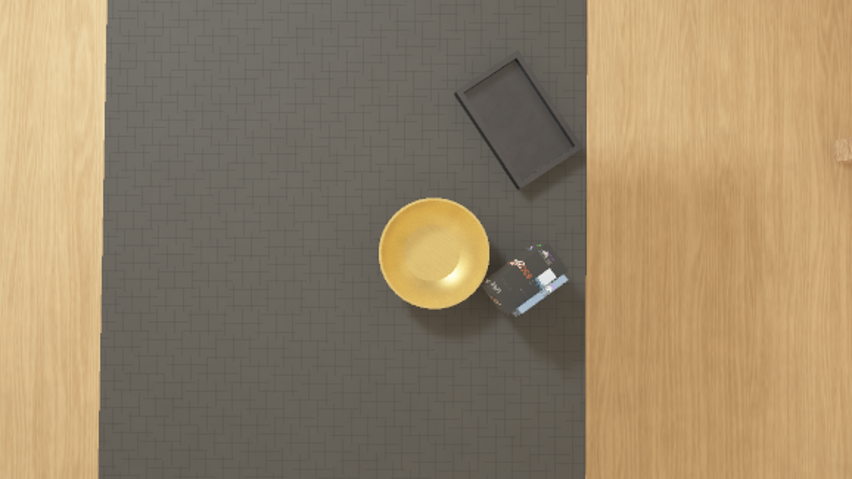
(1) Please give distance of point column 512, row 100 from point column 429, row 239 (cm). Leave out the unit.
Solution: 20.4
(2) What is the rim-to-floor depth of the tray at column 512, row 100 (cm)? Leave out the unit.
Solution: 1.0
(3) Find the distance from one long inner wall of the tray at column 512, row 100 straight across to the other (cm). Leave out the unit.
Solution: 8.0
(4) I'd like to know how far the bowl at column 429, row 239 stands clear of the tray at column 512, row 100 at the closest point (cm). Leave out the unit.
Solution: 7.2
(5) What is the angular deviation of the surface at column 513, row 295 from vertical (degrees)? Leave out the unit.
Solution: 90
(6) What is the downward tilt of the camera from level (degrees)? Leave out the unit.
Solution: 86
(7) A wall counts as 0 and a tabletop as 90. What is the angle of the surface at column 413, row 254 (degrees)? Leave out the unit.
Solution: 89
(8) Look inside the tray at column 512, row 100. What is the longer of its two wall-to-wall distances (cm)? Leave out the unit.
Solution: 13.2
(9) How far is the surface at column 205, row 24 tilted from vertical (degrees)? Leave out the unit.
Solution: 90
